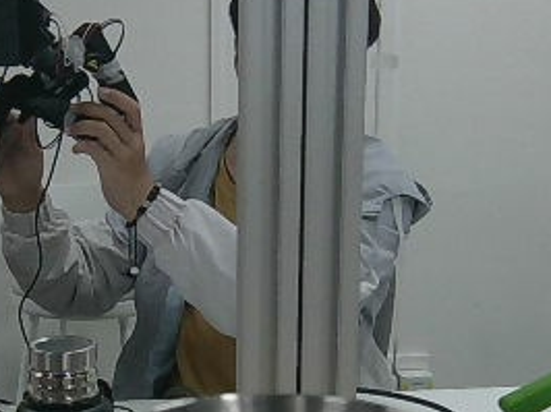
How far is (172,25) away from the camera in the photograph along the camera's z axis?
2.40 metres

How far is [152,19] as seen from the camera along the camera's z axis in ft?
7.83

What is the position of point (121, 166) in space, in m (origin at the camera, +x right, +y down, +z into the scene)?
(-0.181, -0.046, 1.125)

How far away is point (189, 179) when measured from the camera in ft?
4.89

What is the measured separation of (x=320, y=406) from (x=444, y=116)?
2.38 meters

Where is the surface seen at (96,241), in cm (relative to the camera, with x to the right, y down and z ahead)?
(-27.7, 5.4, 147.4)

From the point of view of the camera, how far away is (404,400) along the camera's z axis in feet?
3.96

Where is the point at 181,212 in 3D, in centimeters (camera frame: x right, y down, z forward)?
(-11.4, 0.7, 116.8)

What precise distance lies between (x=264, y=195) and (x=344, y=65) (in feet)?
0.25

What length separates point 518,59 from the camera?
2.56 m

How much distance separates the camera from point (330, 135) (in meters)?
0.49

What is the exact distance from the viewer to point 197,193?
146.1 cm

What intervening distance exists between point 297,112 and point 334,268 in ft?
0.27

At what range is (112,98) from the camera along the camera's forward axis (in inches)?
44.27

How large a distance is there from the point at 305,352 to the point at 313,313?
0.84 inches

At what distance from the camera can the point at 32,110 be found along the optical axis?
1.13 m
